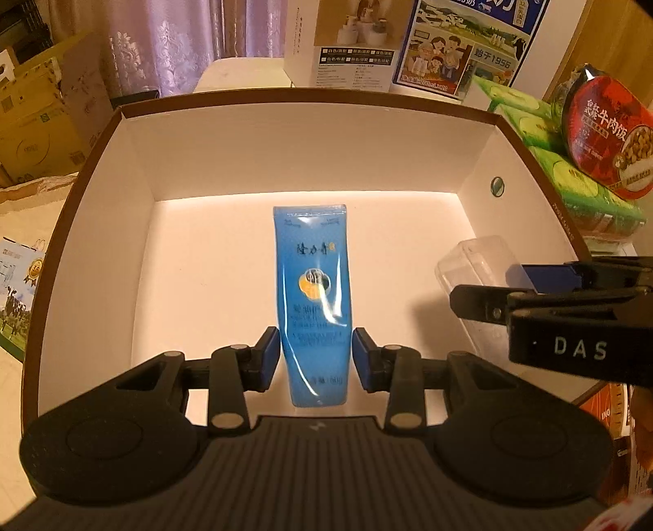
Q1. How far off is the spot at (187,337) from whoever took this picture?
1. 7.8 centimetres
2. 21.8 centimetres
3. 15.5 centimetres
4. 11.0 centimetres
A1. 2

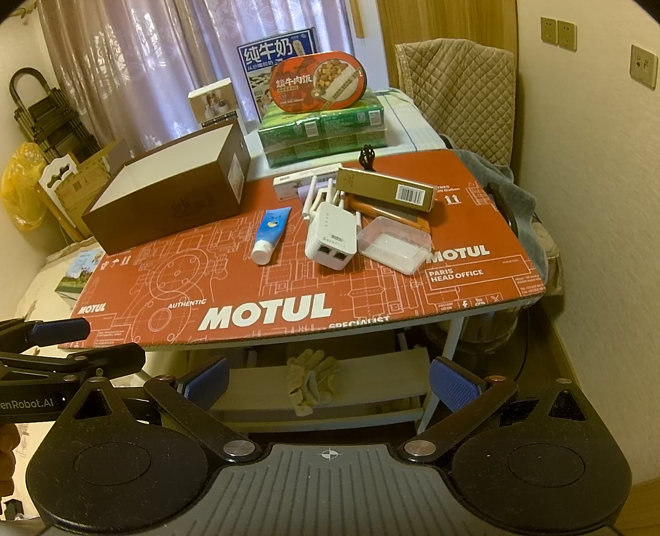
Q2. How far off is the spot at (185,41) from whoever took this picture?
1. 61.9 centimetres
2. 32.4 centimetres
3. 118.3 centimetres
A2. 3

